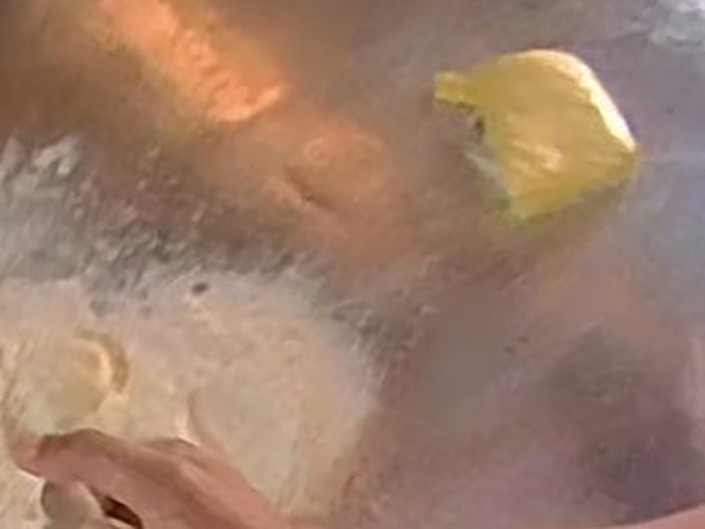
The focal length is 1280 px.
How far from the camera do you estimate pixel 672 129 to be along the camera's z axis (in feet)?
2.762

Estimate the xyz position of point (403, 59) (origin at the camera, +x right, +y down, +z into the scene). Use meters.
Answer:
(0.033, -0.134, 0.855)

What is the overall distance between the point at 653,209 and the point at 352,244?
18.7cm

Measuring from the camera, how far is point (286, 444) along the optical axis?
0.710 metres

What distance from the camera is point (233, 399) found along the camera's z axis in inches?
28.38

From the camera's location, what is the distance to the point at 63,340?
723mm

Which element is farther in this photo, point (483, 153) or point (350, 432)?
point (483, 153)

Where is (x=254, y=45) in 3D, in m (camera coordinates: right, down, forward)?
(-0.069, -0.154, 0.912)

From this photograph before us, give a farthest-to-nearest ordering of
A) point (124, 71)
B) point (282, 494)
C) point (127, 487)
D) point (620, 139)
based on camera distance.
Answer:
1. point (124, 71)
2. point (620, 139)
3. point (282, 494)
4. point (127, 487)

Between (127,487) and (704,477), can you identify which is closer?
(127,487)

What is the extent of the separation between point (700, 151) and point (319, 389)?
29.7 cm

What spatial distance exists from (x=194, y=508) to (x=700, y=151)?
494mm

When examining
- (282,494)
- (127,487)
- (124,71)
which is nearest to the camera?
(127,487)

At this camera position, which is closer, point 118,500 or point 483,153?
point 118,500

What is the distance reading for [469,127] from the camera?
2.742 feet

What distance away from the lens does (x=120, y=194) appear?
2.571ft

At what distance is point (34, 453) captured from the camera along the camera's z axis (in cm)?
47.1

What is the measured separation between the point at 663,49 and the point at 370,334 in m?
0.293

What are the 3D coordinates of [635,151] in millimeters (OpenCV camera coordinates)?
(176, -70, 821)

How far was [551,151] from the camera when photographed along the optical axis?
2.631ft

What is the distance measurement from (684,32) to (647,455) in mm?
308

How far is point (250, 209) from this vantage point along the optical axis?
79.2 centimetres

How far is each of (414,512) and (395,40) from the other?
323 millimetres
